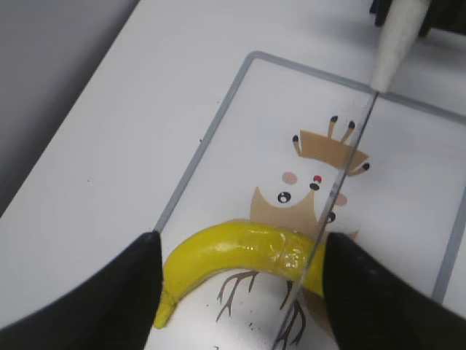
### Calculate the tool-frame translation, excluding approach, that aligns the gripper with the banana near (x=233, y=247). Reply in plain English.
The sideways and vertical offset from the gripper's axis to the banana near (x=233, y=247) is 4 millimetres to the left and 73 millimetres down.

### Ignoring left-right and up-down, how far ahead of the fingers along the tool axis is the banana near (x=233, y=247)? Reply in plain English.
Looks like 119 millimetres.

